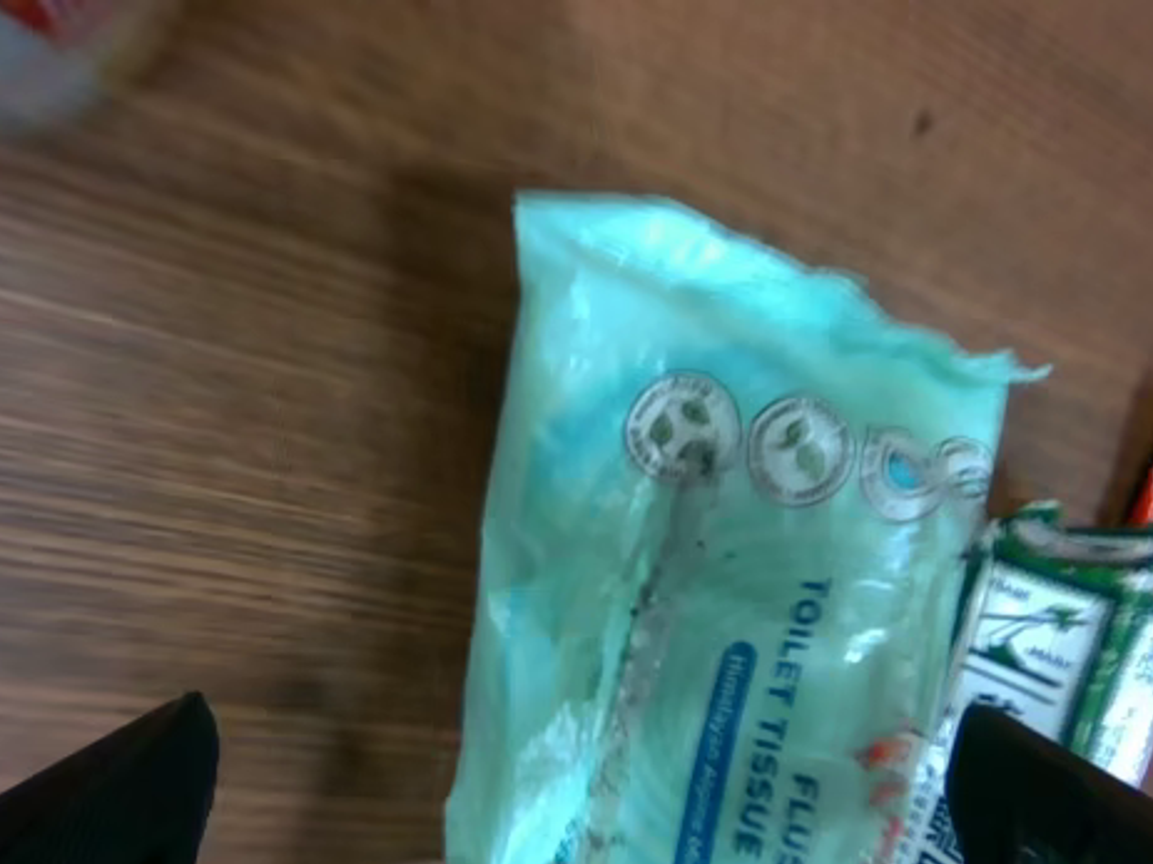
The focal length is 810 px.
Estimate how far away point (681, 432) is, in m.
0.10
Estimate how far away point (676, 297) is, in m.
0.10
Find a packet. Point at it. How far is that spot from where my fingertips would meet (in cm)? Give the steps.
Where the fingertips would meet: at (581, 742), depth ≈ 9.5 cm
Packet: at (748, 439), depth ≈ 10.3 cm
Forward = object depth - fingertip depth = 10.3 - 9.5 = 0.8 cm
Right of the fingertips ≈ 2.1 cm
Down from the fingertips ≈ -3.6 cm
Straight-line distance = √(forward² + right² + down²) = √(0.8² + 2.1² + (-3.6)²) = 4.2 cm
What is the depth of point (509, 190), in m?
0.11
